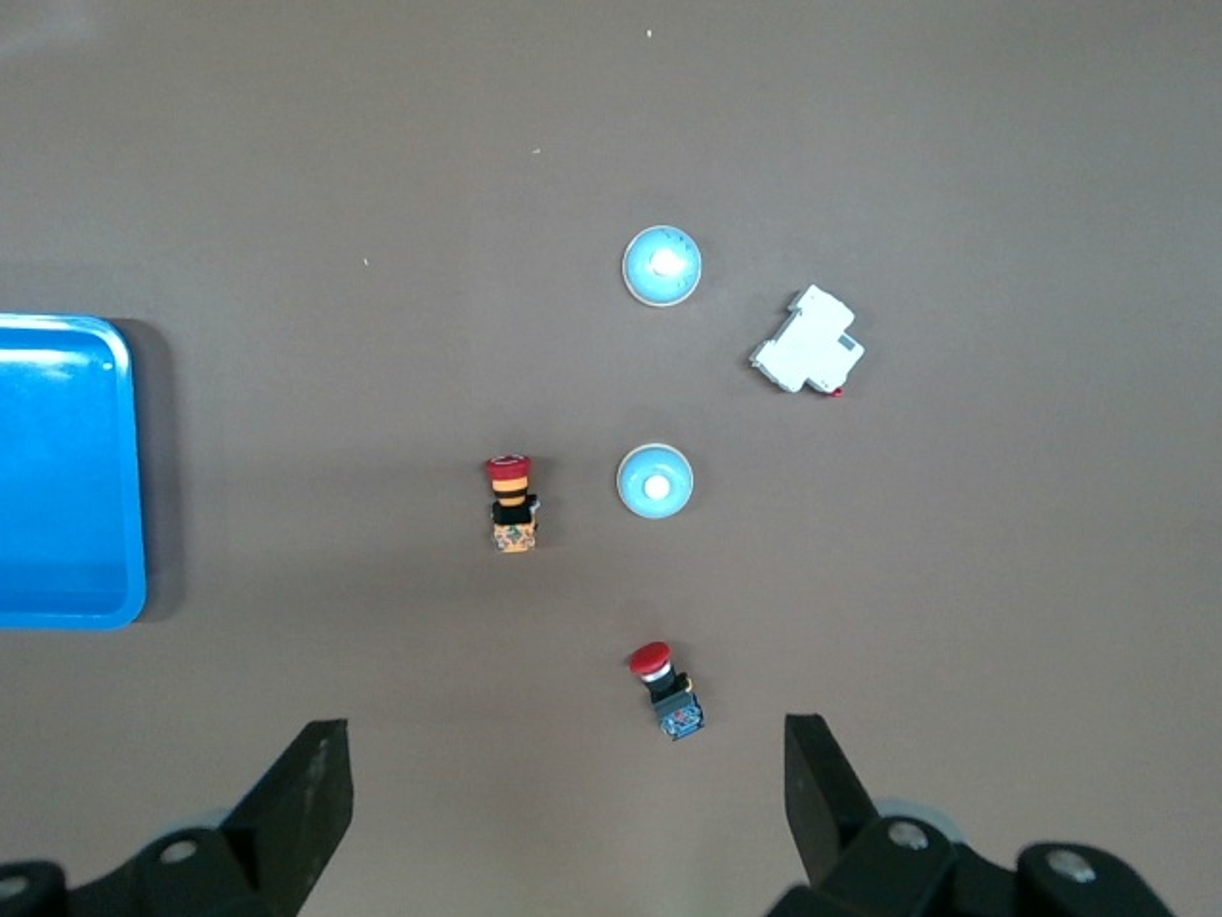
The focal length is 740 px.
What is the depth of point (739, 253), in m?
0.61
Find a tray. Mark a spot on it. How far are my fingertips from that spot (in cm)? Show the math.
Where the fingertips would meet: pixel (566, 730), depth: about 16.4 cm
Tray: pixel (69, 467), depth: about 63.3 cm
Ahead = object depth - fingertip depth = 63.3 - 16.4 = 46.9 cm
Right of the fingertips: about -46.1 cm
Down from the fingertips: about -5.5 cm
Distance = sqrt(ahead^2 + right^2 + down^2) = sqrt(46.9^2 + (-46.1)^2 + (-5.5)^2) = 66.0 cm
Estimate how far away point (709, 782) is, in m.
0.67
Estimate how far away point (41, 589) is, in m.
0.65
